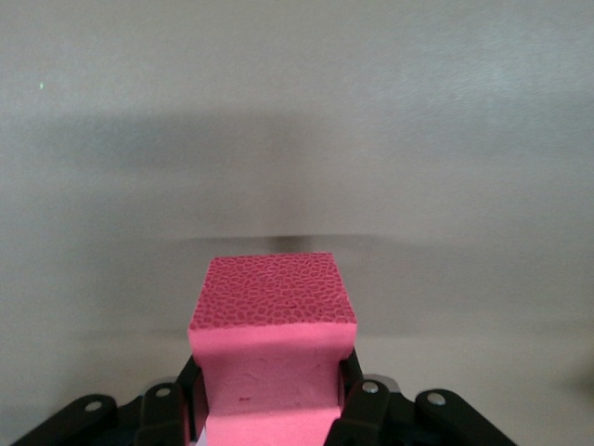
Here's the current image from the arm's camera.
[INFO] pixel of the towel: not in this picture
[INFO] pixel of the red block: (271, 321)
